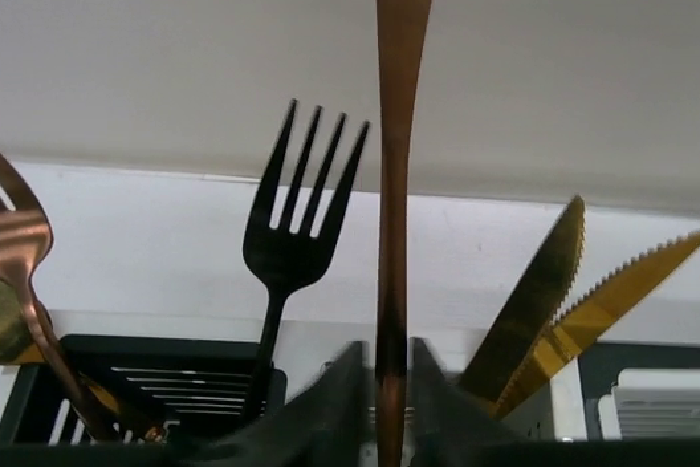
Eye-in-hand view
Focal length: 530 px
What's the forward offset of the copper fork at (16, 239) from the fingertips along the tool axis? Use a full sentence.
Moving straight along its axis, the tool tip reaches the level of the copper fork at (16, 239) after 0.027 meters.

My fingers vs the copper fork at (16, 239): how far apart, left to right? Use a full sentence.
Compared with the fingertips, the copper fork at (16, 239) sits off to the side by 0.110 meters left.

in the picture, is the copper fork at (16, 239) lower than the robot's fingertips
No.

